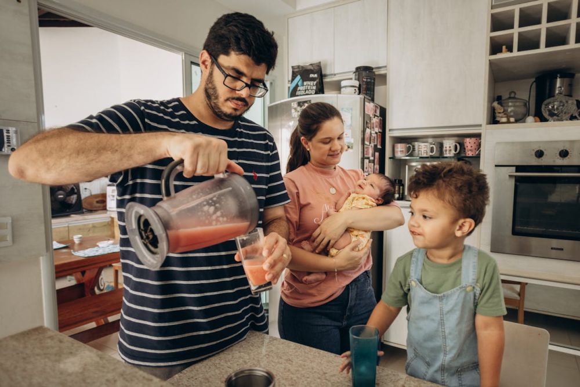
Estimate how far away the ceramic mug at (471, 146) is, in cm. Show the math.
Endpoints: (471, 137), (471, 156)
Real size ≈ 14.2 cm
Size in the image = 156 - 137 = 19 px
Focal length ≈ 360 px
Depth = focal length * real size / size in the image = 360 * 14.2 / 19 = 269.1 cm
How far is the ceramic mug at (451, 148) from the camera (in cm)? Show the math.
Endpoints: (442, 148), (460, 148)
Real size ≈ 13.6 cm
Size in the image = 460 - 442 = 18 px
Depth = focal length * real size / size in the image = 360 * 13.6 / 18 = 272.0 cm
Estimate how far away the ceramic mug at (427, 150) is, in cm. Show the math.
Endpoints: (417, 150), (435, 150)
Real size ≈ 14.3 cm
Size in the image = 435 - 417 = 18 px
Depth = focal length * real size / size in the image = 360 * 14.3 / 18 = 286.0 cm
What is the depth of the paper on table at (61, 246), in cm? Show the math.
Endpoints: (52, 246), (68, 244)
Real size ≈ 15.8 cm
Size in the image = sqrt((68 - 52)^2 + (246 - 244)^2) = 16 px
Depth = focal length * real size / size in the image = 360 * 15.8 / 16 = 355.5 cm
